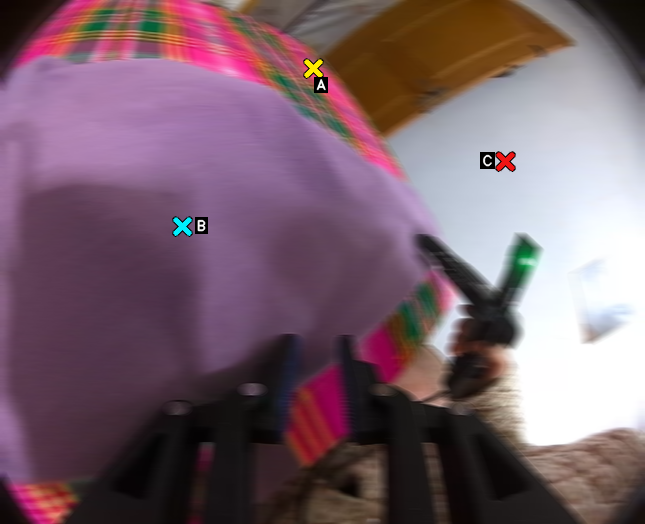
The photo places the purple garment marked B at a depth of 3.8 in.
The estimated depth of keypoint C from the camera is 34.7 in.
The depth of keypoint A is 15.6 in.
